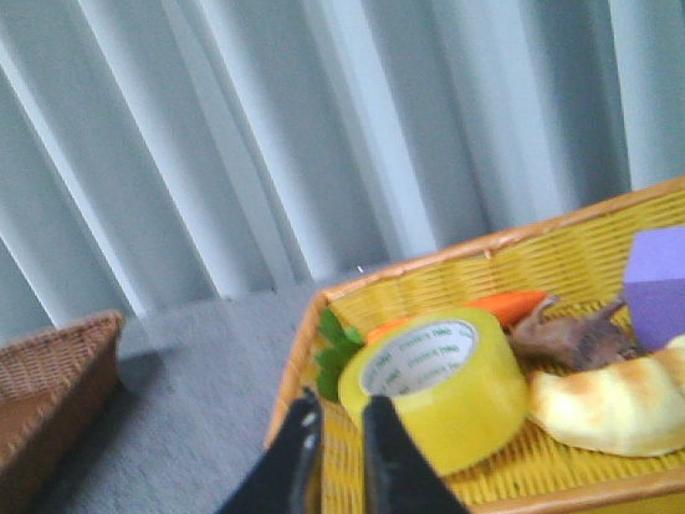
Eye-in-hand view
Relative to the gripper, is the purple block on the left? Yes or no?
no
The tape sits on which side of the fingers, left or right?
right
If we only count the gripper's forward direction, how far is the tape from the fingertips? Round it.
0.22 m
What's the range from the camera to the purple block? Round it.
0.36 m
